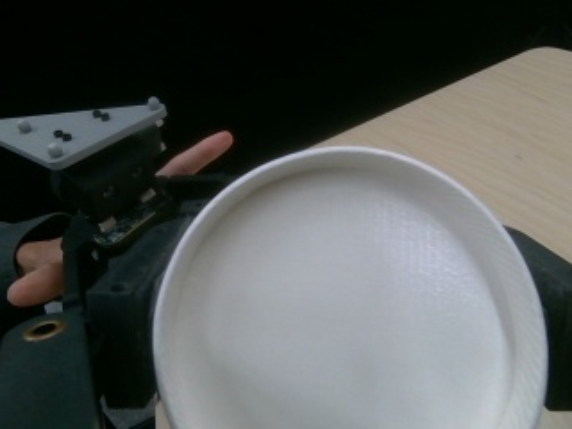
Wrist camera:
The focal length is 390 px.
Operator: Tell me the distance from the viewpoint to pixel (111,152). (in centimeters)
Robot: Approximately 20.8 cm.
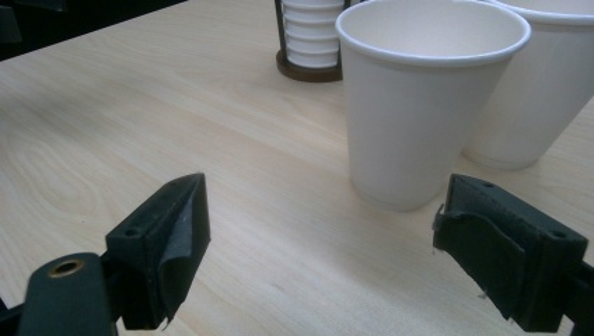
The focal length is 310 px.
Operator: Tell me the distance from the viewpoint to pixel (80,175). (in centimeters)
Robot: Approximately 24.9 cm.
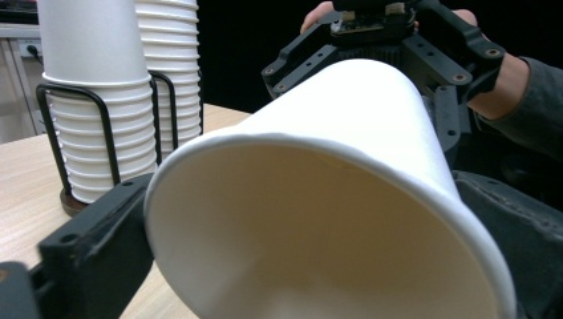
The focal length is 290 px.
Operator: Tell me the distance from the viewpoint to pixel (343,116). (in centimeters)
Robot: Approximately 5.7 cm.
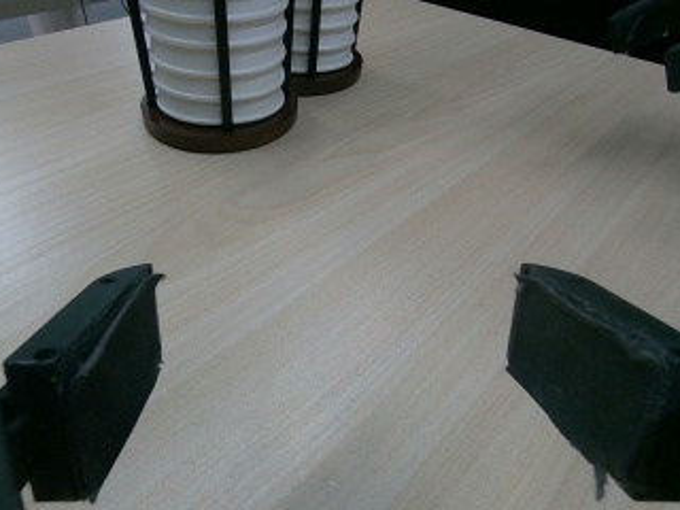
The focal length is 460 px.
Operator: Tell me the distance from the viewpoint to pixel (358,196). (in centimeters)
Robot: Approximately 25.5 cm.
